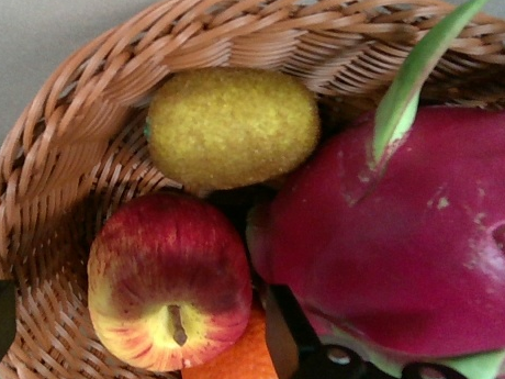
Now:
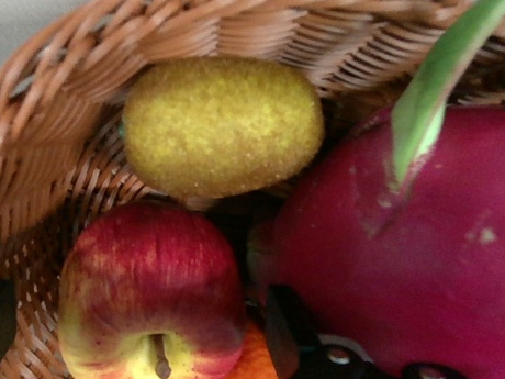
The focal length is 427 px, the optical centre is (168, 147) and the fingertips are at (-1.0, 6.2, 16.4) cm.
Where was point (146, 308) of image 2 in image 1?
[167, 282]
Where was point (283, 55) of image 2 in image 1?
[286, 66]
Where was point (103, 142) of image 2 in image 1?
[126, 140]
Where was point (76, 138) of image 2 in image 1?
[103, 137]
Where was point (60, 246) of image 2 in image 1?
[85, 233]
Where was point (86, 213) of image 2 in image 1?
[108, 203]
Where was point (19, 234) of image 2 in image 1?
[52, 220]
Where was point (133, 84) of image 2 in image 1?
[157, 90]
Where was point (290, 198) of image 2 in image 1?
[286, 184]
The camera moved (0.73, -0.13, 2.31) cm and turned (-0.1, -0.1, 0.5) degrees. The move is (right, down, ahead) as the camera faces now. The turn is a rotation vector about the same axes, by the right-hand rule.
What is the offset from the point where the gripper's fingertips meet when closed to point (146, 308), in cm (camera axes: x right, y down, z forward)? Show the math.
Same point in image 1: (167, 282)
Lens distortion: small
Without the rotation = (167, 282) rotated by (0.1, 0.1, -0.5) degrees = (169, 281)
Shift in y = 281 - 308 = -27 px
Pixels from centre = 281 - 147 = 134 px
Depth = (focal length × move down - pixels from centre × move ahead) / shift = (427 × (-0.13) - 134 × 2.31) / (-27) = (-55.51 - 309.54) / (-27) = -365.05 / (-27) = 13.5 cm
Right of the camera = (x - centre x) × depth / focal length = (146 - 168) × 13.5 / 427 = -0.7 cm
Down from the camera = (y - centre y) × depth / focal length = (308 - 147) × 13.5 / 427 = 5.1 cm
From the fingertips = (right, down, depth) - fingertips = (-0.7, 5.1, 13.5) - (-1.0, 6.2, 16.4) = (0.3, -1.1, -2.9) cm
Between the fingers? maybe
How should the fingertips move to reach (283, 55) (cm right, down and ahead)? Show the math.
Same point in image 1: (286, 66)
Lens distortion: small
Without the rotation = (286, 66) rotated by (0.1, 0.1, -0.5) degrees = (286, 64)
Shift in y = 64 - 55 = 9 px, too small to triangulate
Depth ≈ 15.2 cm
Right of the camera = (x - centre x) × depth / focal length = (283 - 168) × 15.2 / 427 = 4.1 cm
Down from the camera = (y - centre y) × depth / focal length = (55 - 147) × 15.2 / 427 = -3.3 cm
From the fingertips = (right, down, depth) - fingertips = (4.1, -3.3, 15.2) - (-1.0, 6.2, 16.4) = (5.1, -9.5, -1.2) cm
Between the fingers? no
